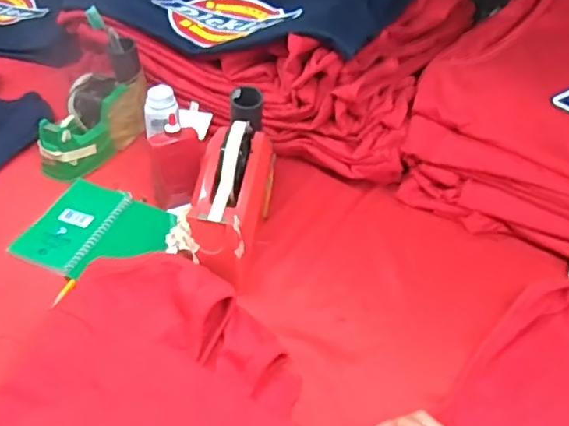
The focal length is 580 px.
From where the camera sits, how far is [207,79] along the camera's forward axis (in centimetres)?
79.6

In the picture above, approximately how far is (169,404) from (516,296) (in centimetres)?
36.8

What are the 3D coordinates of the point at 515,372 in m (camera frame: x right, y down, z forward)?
(0.212, 0.146, 0.569)

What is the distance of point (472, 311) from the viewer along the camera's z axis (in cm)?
62.5

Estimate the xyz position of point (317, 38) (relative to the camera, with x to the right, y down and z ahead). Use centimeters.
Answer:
(3.8, -20.2, 66.5)

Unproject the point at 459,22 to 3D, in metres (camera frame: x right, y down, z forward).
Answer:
(0.249, -0.274, 0.835)

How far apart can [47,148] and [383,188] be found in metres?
0.422

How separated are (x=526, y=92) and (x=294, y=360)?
0.407m

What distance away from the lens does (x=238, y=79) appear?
77.1cm

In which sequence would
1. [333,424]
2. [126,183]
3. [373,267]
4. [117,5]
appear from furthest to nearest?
1. [117,5]
2. [126,183]
3. [373,267]
4. [333,424]

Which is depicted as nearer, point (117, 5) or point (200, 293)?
point (200, 293)

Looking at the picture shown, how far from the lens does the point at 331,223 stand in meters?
0.705

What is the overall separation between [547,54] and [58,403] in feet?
2.232

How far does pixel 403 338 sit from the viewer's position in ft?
1.972

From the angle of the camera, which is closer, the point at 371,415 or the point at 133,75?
the point at 371,415

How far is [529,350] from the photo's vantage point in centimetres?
58.6

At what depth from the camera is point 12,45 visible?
1010mm

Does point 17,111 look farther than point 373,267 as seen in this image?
Yes

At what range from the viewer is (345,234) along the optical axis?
0.698 m

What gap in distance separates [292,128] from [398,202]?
0.161 meters

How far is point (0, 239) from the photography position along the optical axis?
0.639m

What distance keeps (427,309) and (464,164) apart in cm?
17.9

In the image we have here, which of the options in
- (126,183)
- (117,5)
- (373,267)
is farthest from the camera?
(117,5)
